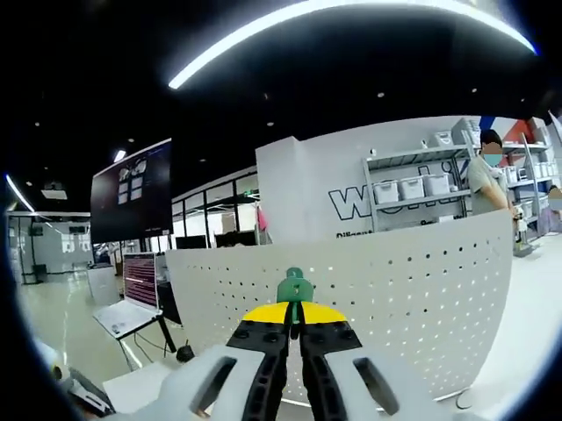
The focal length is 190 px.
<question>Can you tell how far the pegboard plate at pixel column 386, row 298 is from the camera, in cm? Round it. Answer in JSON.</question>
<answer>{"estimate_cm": 20}</answer>
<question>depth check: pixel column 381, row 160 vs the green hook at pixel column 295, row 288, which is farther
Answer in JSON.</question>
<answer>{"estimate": "pixel column 381, row 160"}</answer>
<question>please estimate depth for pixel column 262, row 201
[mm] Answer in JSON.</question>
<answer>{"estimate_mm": 2930}</answer>
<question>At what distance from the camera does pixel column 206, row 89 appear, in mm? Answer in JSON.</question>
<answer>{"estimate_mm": 1770}</answer>
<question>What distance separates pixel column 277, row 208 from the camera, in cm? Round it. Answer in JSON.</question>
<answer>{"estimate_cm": 283}</answer>
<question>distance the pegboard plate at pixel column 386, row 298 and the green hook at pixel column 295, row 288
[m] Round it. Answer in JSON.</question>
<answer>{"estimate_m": 0.16}</answer>
